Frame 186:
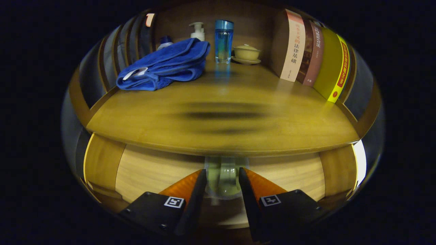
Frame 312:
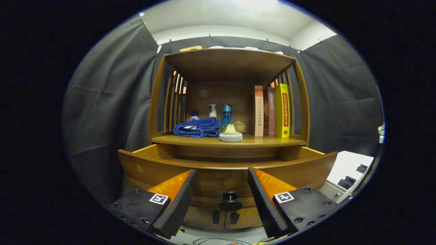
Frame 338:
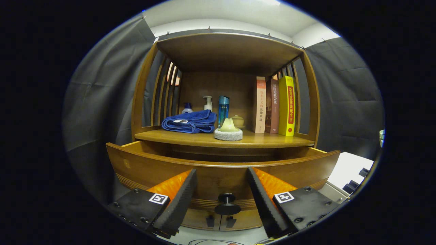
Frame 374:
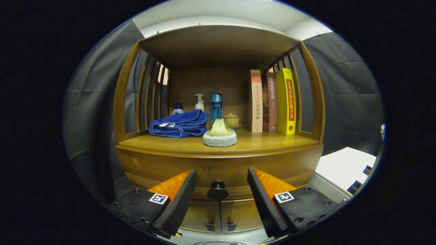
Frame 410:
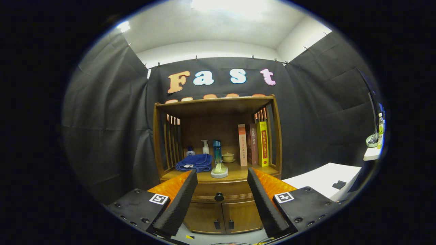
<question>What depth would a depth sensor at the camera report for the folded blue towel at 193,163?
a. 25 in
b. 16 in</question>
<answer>a. 25 in</answer>
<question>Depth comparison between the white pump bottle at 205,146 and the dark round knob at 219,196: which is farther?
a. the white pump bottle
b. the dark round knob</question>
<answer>a. the white pump bottle</answer>
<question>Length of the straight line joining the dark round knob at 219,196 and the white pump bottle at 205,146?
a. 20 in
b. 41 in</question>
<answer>a. 20 in</answer>
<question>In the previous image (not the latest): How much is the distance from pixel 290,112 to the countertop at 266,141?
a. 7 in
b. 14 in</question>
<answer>a. 7 in</answer>
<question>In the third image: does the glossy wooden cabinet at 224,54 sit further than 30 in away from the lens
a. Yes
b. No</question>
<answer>b. No</answer>
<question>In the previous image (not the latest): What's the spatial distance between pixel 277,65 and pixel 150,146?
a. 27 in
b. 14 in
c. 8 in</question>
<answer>a. 27 in</answer>
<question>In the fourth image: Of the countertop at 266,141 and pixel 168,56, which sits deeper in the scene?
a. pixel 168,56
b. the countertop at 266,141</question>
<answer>a. pixel 168,56</answer>
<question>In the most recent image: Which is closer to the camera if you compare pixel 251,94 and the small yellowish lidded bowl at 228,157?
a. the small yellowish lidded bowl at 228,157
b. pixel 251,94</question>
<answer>a. the small yellowish lidded bowl at 228,157</answer>
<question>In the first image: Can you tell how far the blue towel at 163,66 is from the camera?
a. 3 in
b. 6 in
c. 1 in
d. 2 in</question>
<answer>b. 6 in</answer>
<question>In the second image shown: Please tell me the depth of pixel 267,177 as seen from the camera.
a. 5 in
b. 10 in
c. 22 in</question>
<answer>a. 5 in</answer>
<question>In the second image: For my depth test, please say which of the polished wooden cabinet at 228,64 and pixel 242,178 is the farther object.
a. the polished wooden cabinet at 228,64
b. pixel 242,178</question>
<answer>a. the polished wooden cabinet at 228,64</answer>
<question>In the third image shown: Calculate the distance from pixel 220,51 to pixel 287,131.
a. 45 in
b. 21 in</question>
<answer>b. 21 in</answer>
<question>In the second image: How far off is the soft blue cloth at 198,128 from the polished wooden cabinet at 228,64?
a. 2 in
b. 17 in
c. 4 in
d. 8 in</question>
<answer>b. 17 in</answer>
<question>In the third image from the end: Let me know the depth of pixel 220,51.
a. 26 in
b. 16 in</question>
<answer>b. 16 in</answer>
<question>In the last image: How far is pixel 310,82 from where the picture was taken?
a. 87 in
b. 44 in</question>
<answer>b. 44 in</answer>
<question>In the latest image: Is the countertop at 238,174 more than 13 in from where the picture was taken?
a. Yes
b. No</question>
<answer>a. Yes</answer>
